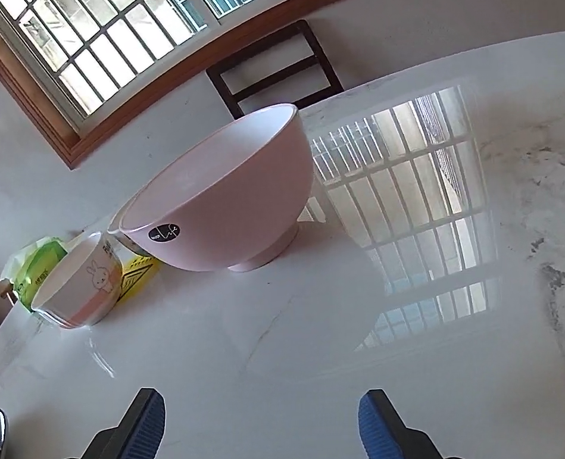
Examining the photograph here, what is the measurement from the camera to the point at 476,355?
129 mm

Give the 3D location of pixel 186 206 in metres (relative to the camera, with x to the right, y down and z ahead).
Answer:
(-0.050, -0.013, 0.189)

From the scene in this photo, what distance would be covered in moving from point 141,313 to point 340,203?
0.634ft

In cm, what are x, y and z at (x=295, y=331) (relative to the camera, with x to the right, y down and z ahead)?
(0.7, 5.5, 19.2)

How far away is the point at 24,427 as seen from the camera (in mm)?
257

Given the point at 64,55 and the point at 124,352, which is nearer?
the point at 124,352

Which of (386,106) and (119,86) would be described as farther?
(119,86)

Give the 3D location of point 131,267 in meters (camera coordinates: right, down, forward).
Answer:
(-0.179, 0.040, 0.408)

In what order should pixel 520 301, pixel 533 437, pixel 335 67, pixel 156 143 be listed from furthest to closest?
pixel 156 143
pixel 335 67
pixel 520 301
pixel 533 437

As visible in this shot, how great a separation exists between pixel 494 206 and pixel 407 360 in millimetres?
112

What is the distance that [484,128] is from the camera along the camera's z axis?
266mm

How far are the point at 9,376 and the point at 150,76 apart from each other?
1113 mm

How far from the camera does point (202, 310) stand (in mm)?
255

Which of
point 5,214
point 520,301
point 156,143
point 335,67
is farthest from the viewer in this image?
point 5,214

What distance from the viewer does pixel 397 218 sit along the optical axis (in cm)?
22.8

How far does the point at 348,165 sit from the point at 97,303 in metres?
0.269

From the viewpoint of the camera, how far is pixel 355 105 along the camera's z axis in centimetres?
46.4

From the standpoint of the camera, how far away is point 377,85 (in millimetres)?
497

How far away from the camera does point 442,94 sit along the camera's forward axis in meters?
0.365

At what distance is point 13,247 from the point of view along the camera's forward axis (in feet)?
5.052

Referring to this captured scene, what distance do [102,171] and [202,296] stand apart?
1233mm

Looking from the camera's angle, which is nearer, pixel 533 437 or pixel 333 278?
pixel 533 437

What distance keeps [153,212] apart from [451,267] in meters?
0.218
